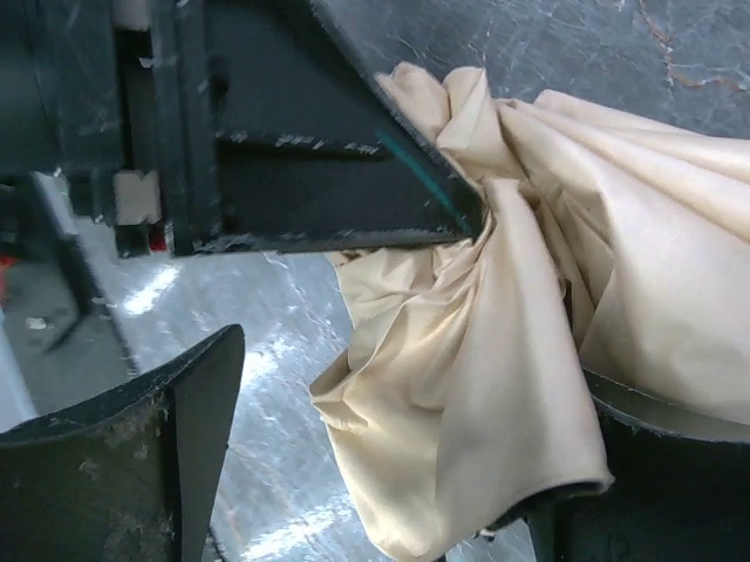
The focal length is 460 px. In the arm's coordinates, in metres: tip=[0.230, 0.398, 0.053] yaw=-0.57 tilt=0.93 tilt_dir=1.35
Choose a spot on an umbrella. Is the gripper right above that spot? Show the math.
Umbrella: pixel (470, 386)
Going straight down, the gripper lands at: (366, 336)
Gap right in the picture: about 0.041 m
Gap up in the picture: about -0.005 m
Picture right, in the arm's axes = (cos(yaw), sin(yaw)) = (cos(-0.57), sin(-0.57)) = (0.842, -0.540)
Picture up, in the arm's axes = (-sin(yaw), cos(yaw)) = (0.540, 0.842)
Move = gap right * picture right + gap up * picture up = 0.041 * (0.842, -0.540) + (-0.005) * (0.540, 0.842) = (0.032, -0.026) m
Goal = tip + move = (0.230, 0.398) + (0.032, -0.026) = (0.262, 0.372) m
Distance to move = sqrt(0.032^2 + (-0.026)^2) = 0.041 m
Lined up (within 0.02 m)? 0.041 >= 0.02, so no
